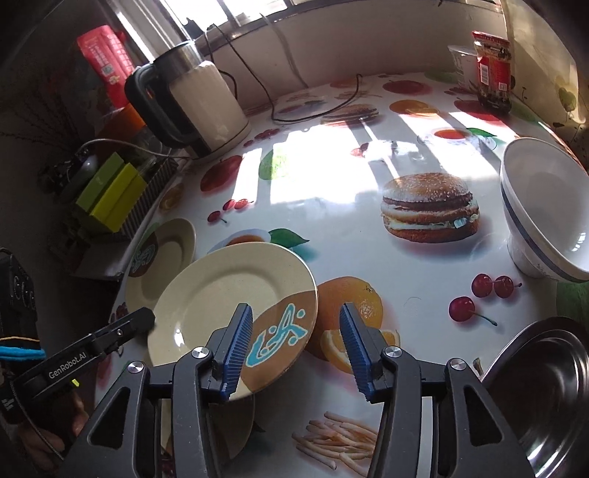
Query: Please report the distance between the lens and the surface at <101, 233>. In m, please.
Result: 0.405 metres
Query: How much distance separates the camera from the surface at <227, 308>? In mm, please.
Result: 174 millimetres
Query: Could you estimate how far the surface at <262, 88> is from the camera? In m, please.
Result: 0.457 metres
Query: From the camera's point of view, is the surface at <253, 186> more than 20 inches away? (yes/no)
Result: no
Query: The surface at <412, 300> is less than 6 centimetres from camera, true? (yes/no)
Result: no
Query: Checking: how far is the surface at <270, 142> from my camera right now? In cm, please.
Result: 33.0 centimetres
